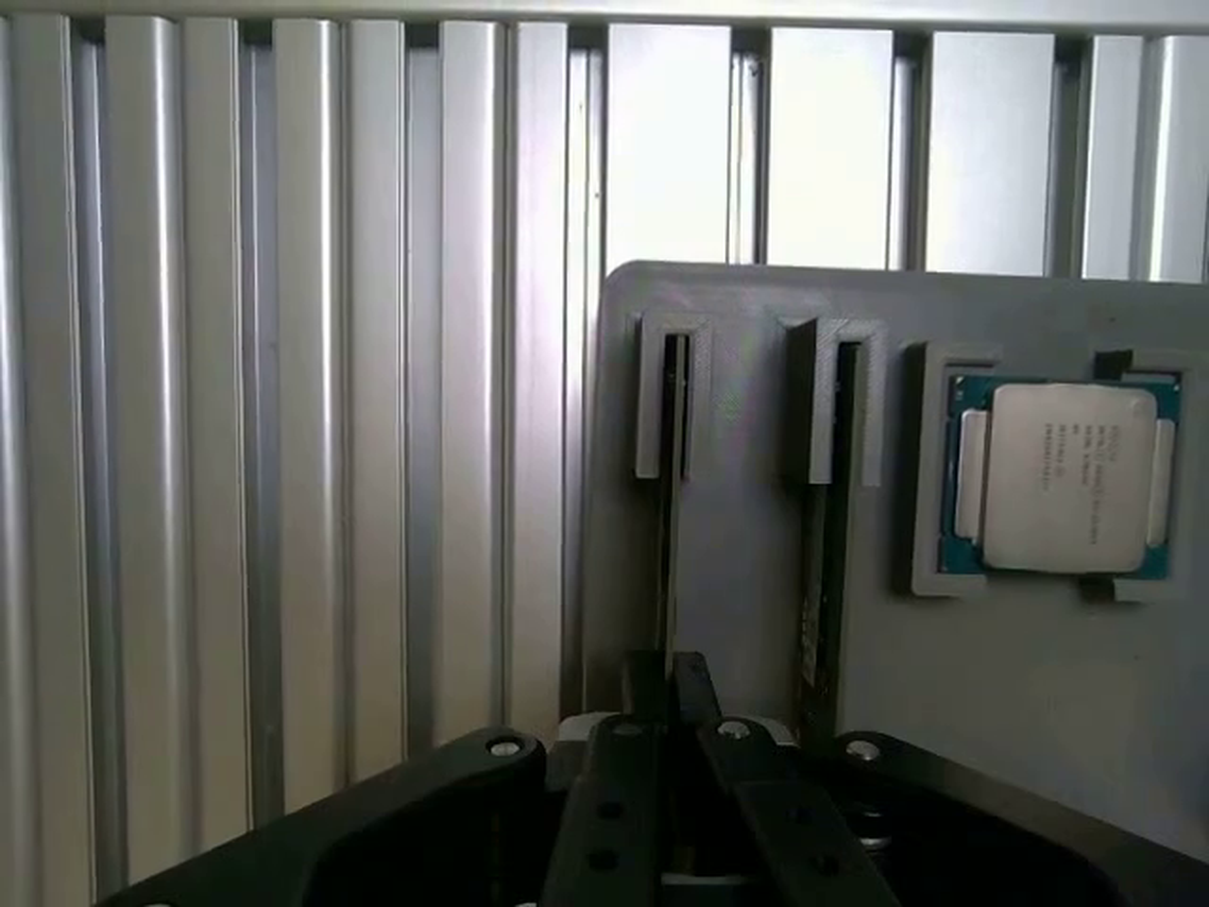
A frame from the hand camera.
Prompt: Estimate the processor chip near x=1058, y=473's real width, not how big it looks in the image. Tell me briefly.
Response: About 51mm.

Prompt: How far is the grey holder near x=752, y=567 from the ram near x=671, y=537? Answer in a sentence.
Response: I get 26mm.

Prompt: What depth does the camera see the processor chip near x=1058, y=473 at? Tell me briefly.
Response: Close to 163mm.

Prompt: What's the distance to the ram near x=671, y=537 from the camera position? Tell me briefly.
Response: Estimated at 163mm.

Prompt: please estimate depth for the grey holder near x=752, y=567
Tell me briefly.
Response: 177mm, roughly.

